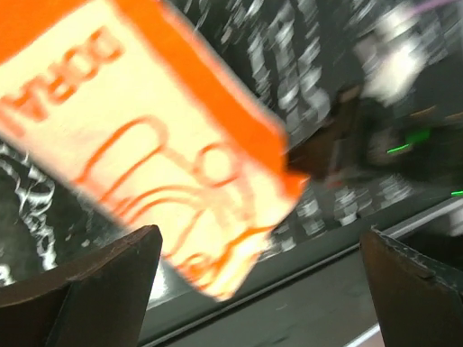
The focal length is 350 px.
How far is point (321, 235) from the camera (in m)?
0.46
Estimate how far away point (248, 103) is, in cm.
38.0
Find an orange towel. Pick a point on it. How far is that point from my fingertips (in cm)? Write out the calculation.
Where the fingertips would meet: at (260, 238), depth: about 14.9 cm
Orange towel: at (98, 81), depth: about 29.9 cm
Forward = object depth - fingertip depth = 29.9 - 14.9 = 15.0 cm
Right of the fingertips: about -14.1 cm
Down from the fingertips: about -11.4 cm
Straight-line distance = sqrt(forward^2 + right^2 + down^2) = sqrt(15.0^2 + (-14.1)^2 + (-11.4)^2) = 23.5 cm
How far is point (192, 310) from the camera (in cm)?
37.0
